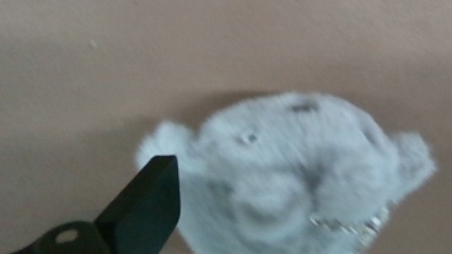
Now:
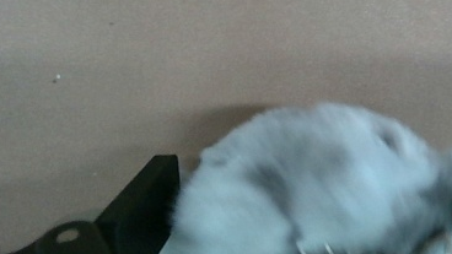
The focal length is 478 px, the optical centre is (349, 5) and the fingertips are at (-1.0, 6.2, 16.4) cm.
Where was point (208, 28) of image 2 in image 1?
[209, 12]
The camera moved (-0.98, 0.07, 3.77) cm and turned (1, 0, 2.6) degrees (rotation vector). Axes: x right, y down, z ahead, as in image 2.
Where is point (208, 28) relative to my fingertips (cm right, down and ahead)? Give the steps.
Same point in image 1: (209, 12)
Lens distortion: small
Without the rotation = (209, 12) rotated by (-1, 0, -2.6) degrees = (210, 27)
Disparity in x = 210 - 208 = 2 px, too small to triangulate
Depth by eye ≈ 17.9 cm
Right of the camera = (x - centre x) × depth / focal length = (208 - 349) × 17.9 / 478 = -5.3 cm
Down from the camera = (y - centre y) × depth / focal length = (28 - 5) × 17.9 / 478 = 0.9 cm
From the fingertips = (right, down, depth) - fingertips = (-5.3, 0.9, 17.9) - (-1.0, 6.2, 16.4) = (-4.3, -5.3, 1.5) cm
Is that point where the fingertips would close? no
